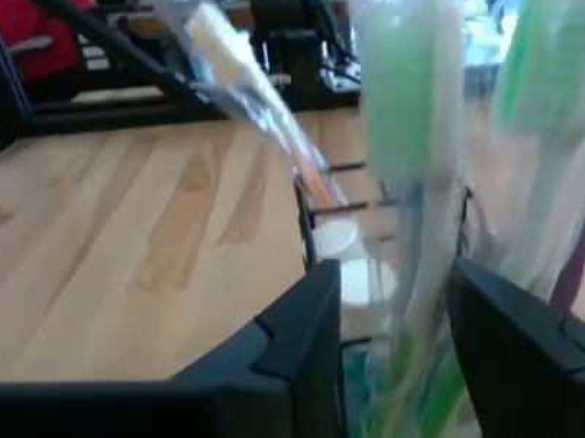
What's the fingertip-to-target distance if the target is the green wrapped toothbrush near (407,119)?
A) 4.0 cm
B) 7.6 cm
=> A) 4.0 cm
